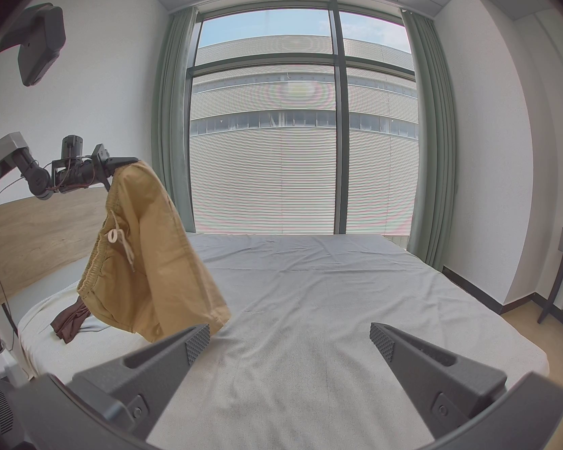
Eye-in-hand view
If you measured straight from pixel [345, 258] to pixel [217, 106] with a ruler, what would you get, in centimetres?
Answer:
Approximately 172.3 centimetres
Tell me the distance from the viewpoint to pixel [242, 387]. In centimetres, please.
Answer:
Approximately 27.3 centimetres
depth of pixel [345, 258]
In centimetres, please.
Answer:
Approximately 92.7 centimetres
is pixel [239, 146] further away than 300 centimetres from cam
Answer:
No
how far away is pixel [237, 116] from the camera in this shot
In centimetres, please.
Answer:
Approximately 146.1 centimetres
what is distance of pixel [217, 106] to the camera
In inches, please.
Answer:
Approximately 57.2 inches
